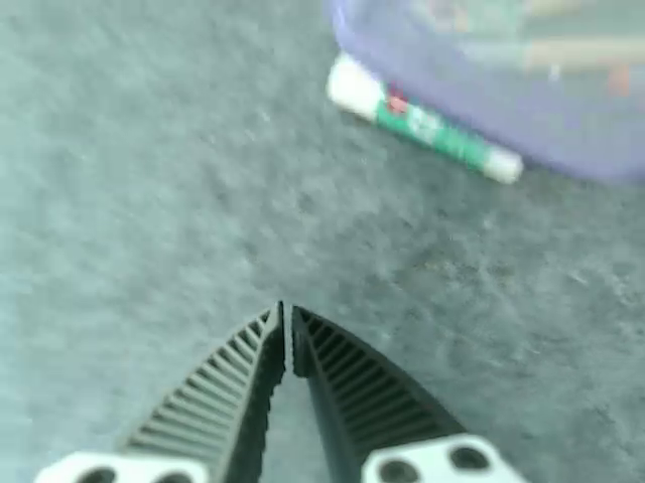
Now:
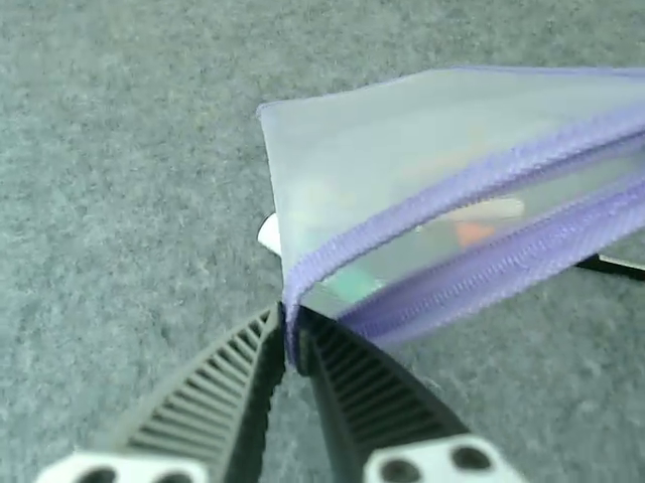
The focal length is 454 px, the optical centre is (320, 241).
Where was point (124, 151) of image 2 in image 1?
out of view
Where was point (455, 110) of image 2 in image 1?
out of view
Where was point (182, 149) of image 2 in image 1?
out of view
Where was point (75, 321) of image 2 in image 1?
[116, 177]
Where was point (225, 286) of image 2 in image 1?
[296, 144]
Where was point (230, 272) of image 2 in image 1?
[303, 127]
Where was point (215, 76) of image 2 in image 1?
out of view
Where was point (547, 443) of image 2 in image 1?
out of view
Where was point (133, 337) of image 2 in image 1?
[184, 199]
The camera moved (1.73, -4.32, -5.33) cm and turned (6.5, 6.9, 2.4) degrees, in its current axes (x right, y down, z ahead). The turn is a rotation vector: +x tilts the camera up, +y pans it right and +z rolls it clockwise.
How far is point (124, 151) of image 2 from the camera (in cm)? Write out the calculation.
Same point in image 1: out of view, so can't triangulate
Depth ≈ 28.6 cm
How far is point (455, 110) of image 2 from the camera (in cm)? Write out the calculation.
Same point in image 1: out of view, so can't triangulate
Depth ≈ 29.1 cm
